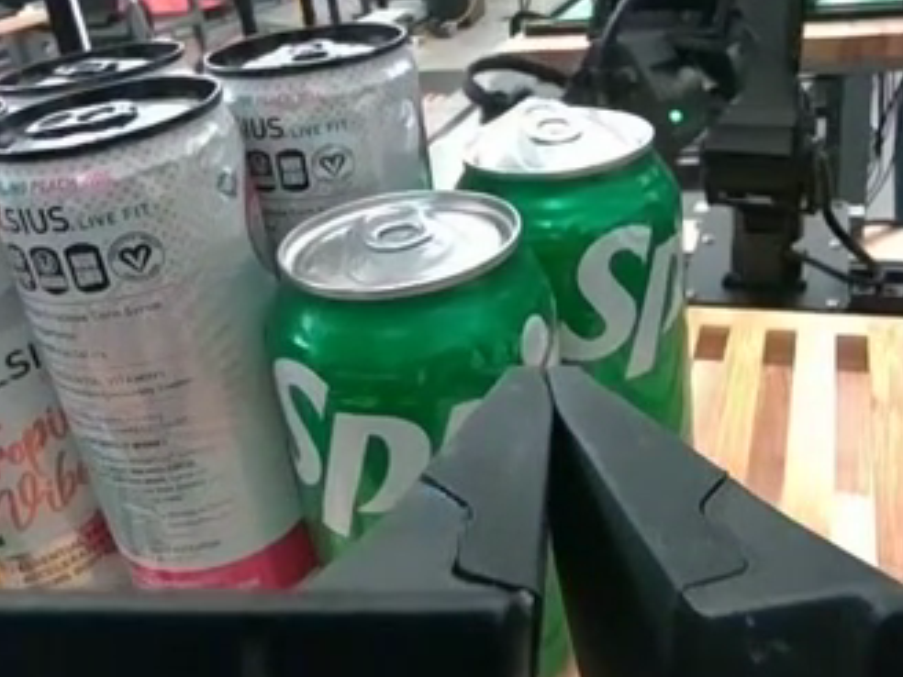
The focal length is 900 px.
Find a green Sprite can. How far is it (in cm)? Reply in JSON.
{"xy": [562, 160], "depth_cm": 22.6}
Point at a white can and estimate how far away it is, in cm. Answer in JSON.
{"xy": [117, 188], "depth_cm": 17.7}
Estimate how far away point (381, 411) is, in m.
0.18
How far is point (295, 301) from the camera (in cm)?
18.6
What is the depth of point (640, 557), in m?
0.07
